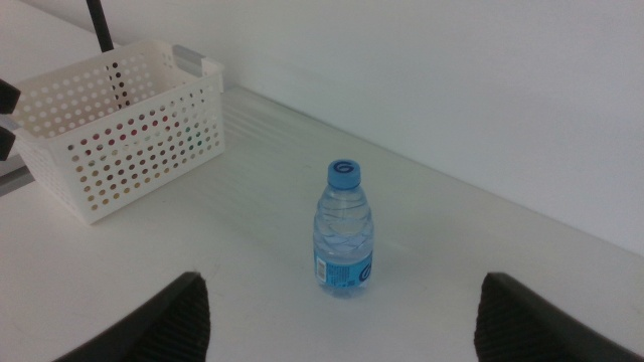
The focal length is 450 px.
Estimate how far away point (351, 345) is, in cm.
46.7
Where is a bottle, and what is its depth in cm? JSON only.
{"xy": [346, 230], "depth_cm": 45.4}
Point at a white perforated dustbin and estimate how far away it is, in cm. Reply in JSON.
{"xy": [116, 131], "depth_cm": 55.4}
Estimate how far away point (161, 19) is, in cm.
97.1
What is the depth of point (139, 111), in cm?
56.6
